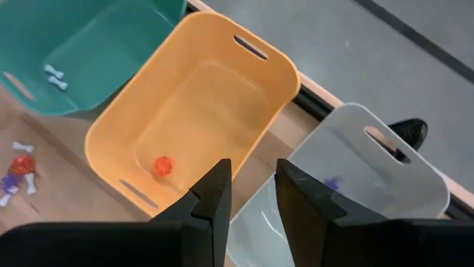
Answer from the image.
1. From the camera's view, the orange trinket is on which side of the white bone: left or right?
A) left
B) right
B) right
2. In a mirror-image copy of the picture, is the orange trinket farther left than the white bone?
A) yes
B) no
A) yes
